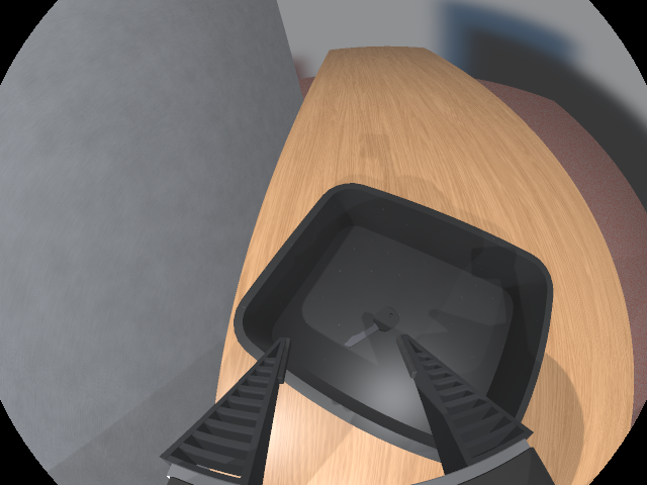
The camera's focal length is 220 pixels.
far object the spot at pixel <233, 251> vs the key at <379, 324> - The spot at pixel <233, 251>.
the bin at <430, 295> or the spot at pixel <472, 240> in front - The spot at pixel <472, 240>.
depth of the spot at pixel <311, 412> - 153 millimetres.
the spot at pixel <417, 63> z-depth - 623 millimetres.
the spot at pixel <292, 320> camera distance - 200 millimetres.
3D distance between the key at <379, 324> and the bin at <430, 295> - 56 millimetres.
